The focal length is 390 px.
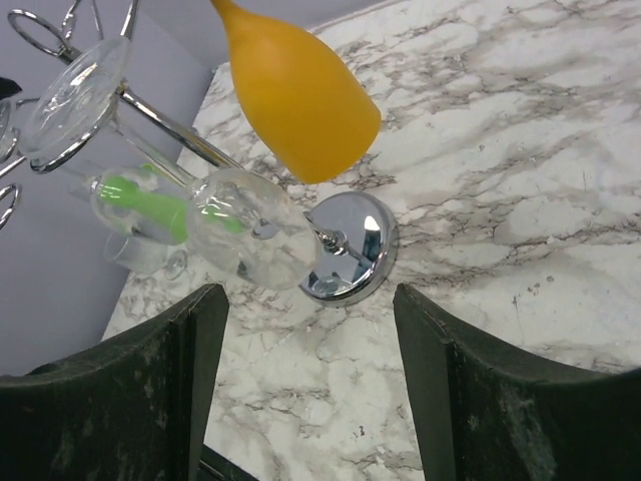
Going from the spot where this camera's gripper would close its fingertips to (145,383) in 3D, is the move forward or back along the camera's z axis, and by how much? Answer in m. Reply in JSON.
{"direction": "back", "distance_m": 0.066}

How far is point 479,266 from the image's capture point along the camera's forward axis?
0.388 meters

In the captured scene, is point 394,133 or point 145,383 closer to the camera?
point 145,383

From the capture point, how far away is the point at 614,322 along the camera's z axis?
0.309 m

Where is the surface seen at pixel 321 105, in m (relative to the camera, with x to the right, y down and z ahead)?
(-0.002, -0.087, 0.247)

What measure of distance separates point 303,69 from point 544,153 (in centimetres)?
28.2

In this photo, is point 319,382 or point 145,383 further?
point 319,382

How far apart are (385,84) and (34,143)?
48.6 cm

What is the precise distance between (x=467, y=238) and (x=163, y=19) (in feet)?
2.660

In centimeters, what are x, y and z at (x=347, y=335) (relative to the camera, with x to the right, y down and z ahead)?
(2.6, 10.4, 44.3)

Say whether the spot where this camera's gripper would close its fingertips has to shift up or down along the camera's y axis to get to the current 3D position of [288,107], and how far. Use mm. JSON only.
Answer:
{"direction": "up", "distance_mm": 104}

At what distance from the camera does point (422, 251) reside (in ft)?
1.410

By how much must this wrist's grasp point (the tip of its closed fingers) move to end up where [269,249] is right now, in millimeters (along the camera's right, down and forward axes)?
(-29, -16, 103)

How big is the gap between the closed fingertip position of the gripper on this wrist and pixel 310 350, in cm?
33.2

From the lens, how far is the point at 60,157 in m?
0.165

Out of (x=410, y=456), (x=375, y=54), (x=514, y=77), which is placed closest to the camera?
(x=410, y=456)

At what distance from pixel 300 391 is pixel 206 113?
2.121 feet

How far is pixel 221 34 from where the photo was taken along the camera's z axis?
0.835m

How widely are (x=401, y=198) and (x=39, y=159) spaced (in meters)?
0.373

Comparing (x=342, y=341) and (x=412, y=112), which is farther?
(x=412, y=112)

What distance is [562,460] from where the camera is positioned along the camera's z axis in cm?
4.9

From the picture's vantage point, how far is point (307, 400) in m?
0.441

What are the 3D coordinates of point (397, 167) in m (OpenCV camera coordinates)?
(0.092, -0.095, 0.494)

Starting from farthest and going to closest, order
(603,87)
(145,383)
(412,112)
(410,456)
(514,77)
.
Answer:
(412,112), (514,77), (603,87), (410,456), (145,383)

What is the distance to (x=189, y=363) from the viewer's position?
0.109 metres

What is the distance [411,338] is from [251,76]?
7.59 inches

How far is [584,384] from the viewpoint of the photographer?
4.1 centimetres
